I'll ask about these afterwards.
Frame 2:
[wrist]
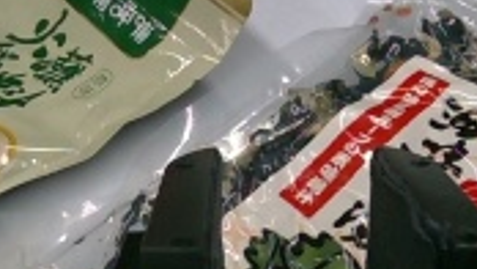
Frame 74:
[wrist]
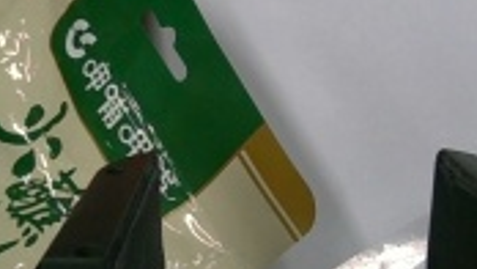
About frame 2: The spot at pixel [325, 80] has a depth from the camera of 0.22 meters.
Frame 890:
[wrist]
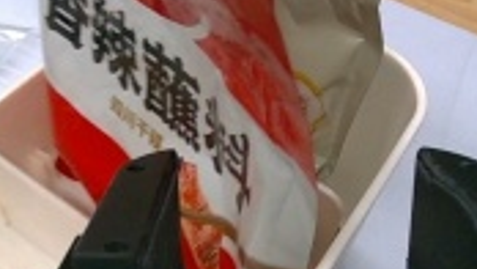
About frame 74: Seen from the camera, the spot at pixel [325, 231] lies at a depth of 0.17 meters.
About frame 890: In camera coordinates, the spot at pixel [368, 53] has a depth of 0.18 meters.
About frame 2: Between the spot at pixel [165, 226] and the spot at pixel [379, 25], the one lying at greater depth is the spot at pixel [379, 25].
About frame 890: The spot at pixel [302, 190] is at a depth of 0.13 meters.
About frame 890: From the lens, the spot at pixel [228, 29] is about 0.12 meters away.
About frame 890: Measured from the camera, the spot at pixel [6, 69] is 0.31 meters away.
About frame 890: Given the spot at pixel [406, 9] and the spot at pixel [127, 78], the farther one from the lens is the spot at pixel [406, 9].
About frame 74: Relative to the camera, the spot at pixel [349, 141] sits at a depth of 0.18 meters.
